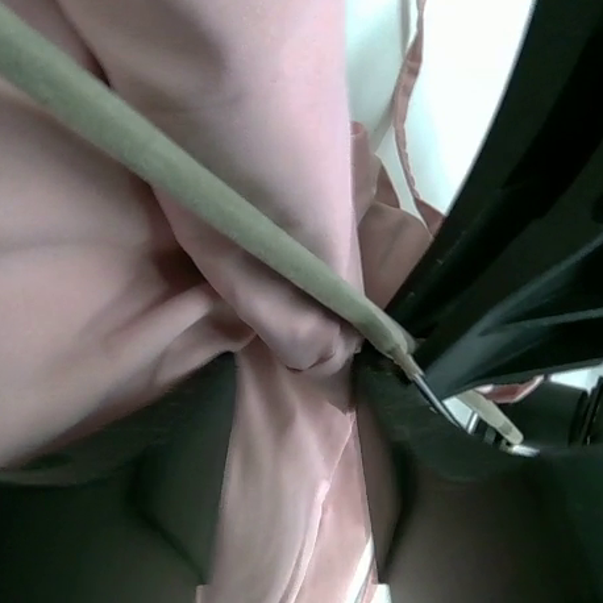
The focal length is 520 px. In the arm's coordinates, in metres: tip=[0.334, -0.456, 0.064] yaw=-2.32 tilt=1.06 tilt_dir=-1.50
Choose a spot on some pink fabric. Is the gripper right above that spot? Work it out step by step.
Pink fabric: pixel (290, 512)
Spot straight below the gripper: (291, 363)
Error right in the image ≈ -0.009 m
Error up in the image ≈ -0.041 m
Image right, in the arm's axes = (cos(yaw), sin(yaw)) = (cos(-2.32), sin(-2.32)) = (-0.681, -0.732)
Image up, in the arm's axes = (-sin(yaw), cos(yaw)) = (0.732, -0.681)
Move = error right × image right + error up × image up = -0.009 × (-0.681, -0.732) + (-0.041) × (0.732, -0.681) = (-0.024, 0.035) m
Target = tip + move = (0.334, -0.456) + (-0.024, 0.035) = (0.310, -0.421) m
Length of the move = √((-0.024)² + 0.035²) = 0.042 m
Lined up (within 0.02 m)? 0.042 ≥ 0.02, so no
